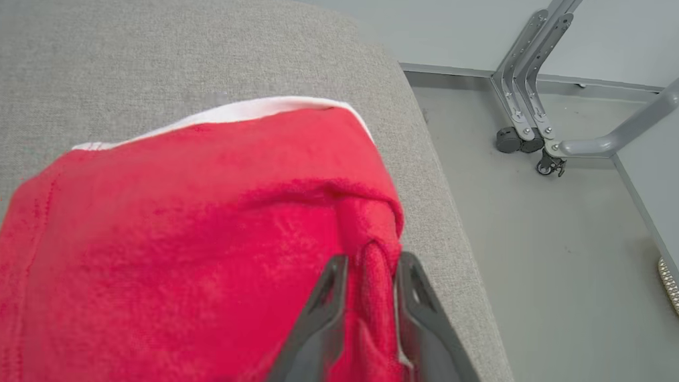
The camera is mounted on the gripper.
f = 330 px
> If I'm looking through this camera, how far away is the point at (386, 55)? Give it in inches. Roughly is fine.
It's roughly 12 inches from the lens.
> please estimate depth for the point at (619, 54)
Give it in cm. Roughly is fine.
82 centimetres from the camera.
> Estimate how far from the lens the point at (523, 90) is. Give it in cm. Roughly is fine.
Depth: 83 centimetres.
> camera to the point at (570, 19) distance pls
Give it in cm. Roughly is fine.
The depth is 71 centimetres.
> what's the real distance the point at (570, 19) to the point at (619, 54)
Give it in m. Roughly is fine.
They're about 0.25 metres apart.
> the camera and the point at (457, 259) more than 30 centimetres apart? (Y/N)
N
